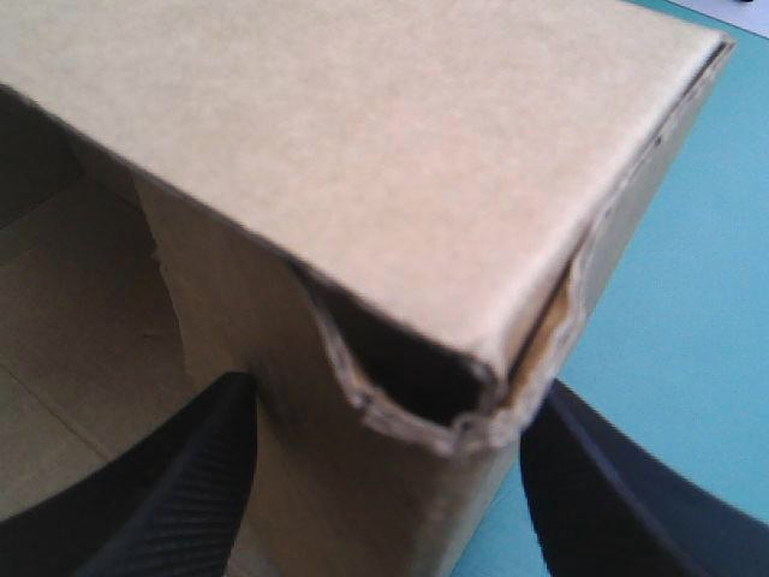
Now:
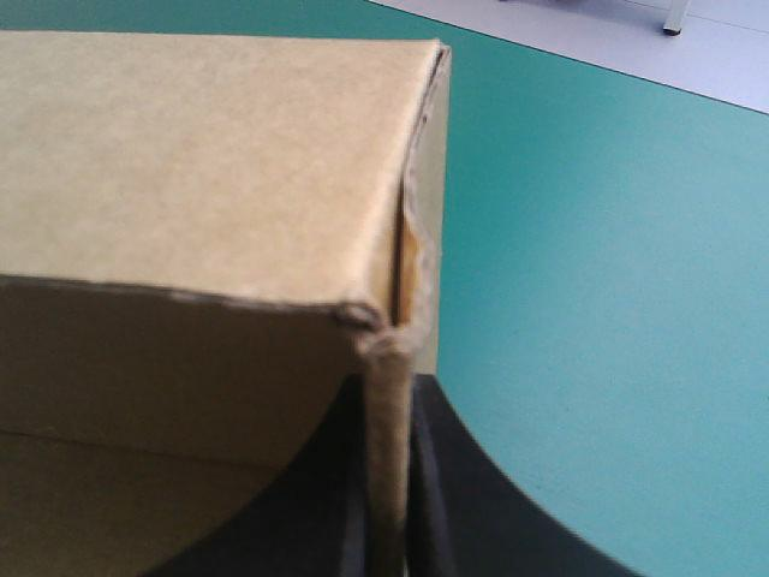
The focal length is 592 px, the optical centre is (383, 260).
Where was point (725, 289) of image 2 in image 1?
out of view
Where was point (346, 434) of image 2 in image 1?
on the gripper
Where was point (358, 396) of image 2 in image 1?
on the gripper
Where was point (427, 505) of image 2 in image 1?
on the gripper
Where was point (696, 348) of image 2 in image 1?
[755, 308]
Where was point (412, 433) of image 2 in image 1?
on the gripper
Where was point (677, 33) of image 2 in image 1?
out of view
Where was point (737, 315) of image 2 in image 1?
out of view
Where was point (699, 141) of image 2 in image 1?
out of view
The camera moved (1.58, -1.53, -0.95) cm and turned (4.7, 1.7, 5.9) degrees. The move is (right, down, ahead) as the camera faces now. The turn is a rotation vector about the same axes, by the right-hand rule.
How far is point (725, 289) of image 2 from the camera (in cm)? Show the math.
Match in image 1: out of view, so can't triangulate
Estimated depth ≈ 31.9 cm
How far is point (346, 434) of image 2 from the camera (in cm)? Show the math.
Match in image 1: it moves with the camera, so can't triangulate
Estimated depth ≈ 9.3 cm
